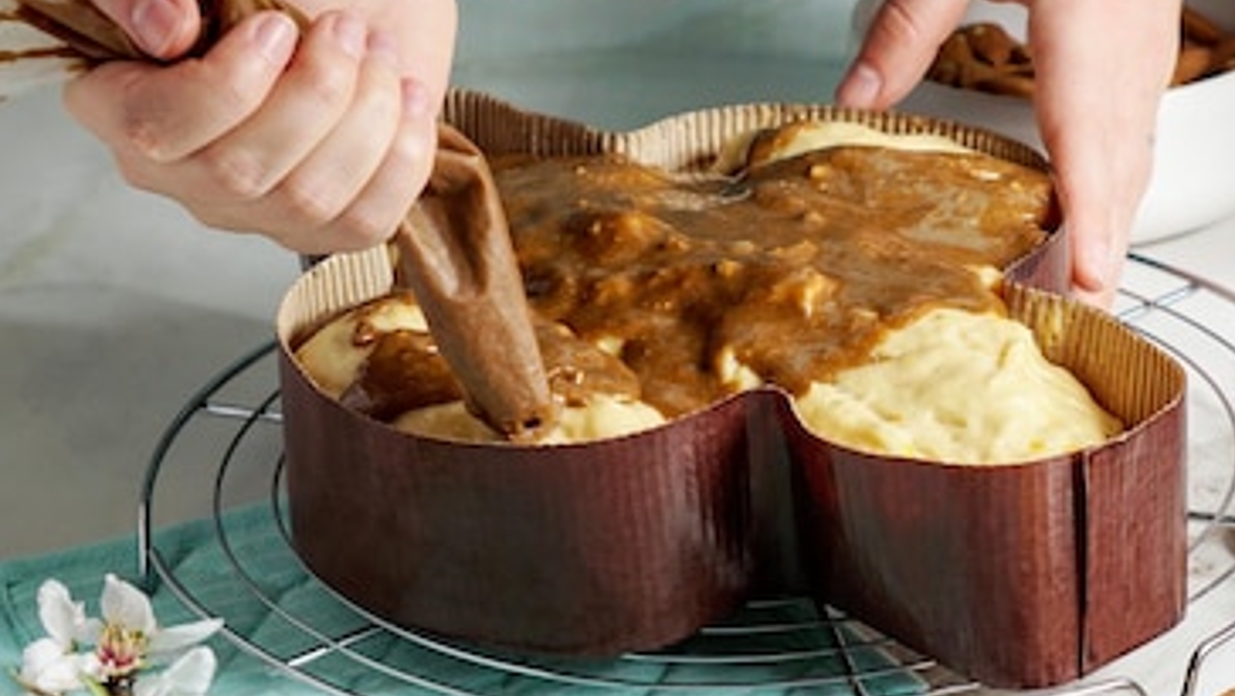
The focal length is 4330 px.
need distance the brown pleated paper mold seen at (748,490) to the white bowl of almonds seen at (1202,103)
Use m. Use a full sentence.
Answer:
The segment joining the brown pleated paper mold seen at (748,490) and the white bowl of almonds seen at (1202,103) has a length of 0.260m.
